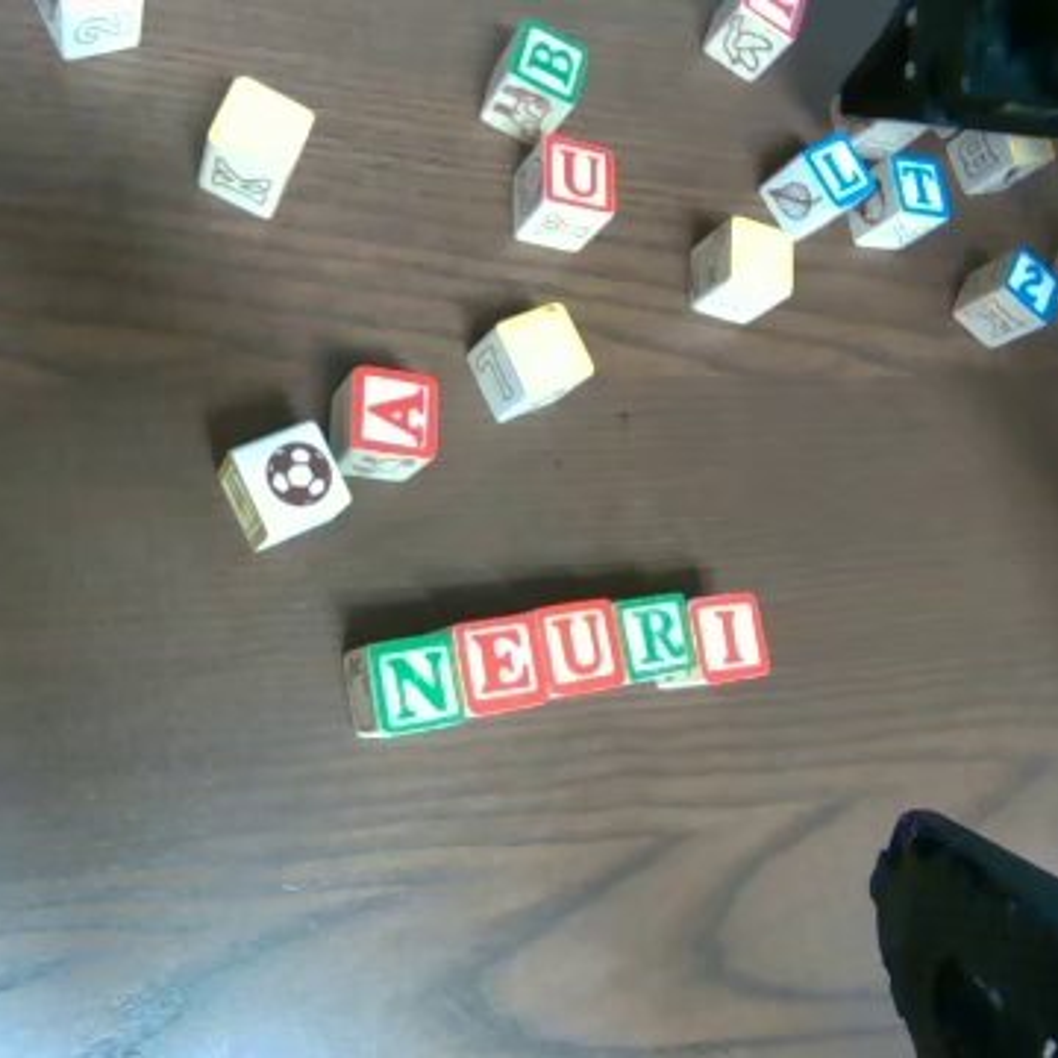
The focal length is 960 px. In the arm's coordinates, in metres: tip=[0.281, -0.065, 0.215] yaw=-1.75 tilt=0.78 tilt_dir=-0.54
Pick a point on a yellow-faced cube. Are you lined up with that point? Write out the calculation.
Yellow-faced cube: pixel (742, 254)
Going straight down, the gripper lands at: (163, 809)
Gap right in the picture ~ 0.208 m
Gap up in the picture ~ 0.217 m
Picture right, in the arm's axes = (cos(yaw), sin(yaw)) = (cos(-1.75), sin(-1.75)) = (-0.178, -0.984)
Picture up, in the arm's axes = (-sin(yaw), cos(yaw)) = (0.984, -0.178)
Move = gap right * picture right + gap up * picture up = 0.208 * (-0.178, -0.984) + 0.217 * (0.984, -0.178) = (0.177, -0.243) m
Target = tip + move = (0.281, -0.065) + (0.177, -0.243) = (0.458, -0.308) m
Distance to move = sqrt(0.177**2 + (-0.243)**2) = 0.301 m
Lined up (within 0.02 m)? 0.301 >= 0.02, so no
